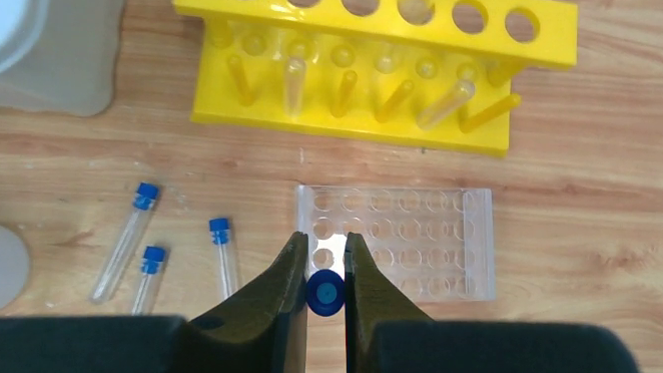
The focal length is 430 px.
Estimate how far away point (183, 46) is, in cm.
31.1
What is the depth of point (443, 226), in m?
0.32
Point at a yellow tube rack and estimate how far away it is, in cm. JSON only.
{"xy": [317, 70], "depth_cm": 30.9}
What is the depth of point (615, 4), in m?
0.36
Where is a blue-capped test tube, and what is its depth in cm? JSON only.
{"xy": [146, 191], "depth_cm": 28.6}
